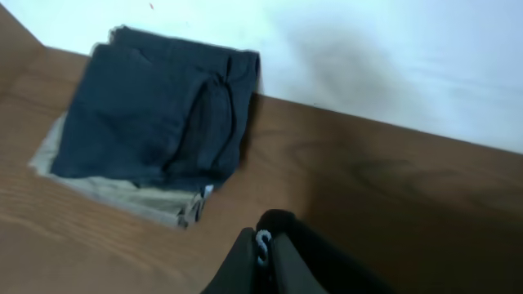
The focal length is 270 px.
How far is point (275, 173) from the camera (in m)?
0.45
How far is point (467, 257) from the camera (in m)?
0.38
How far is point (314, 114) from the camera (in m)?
0.49
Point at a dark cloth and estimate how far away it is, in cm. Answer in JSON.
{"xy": [157, 119], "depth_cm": 39.5}
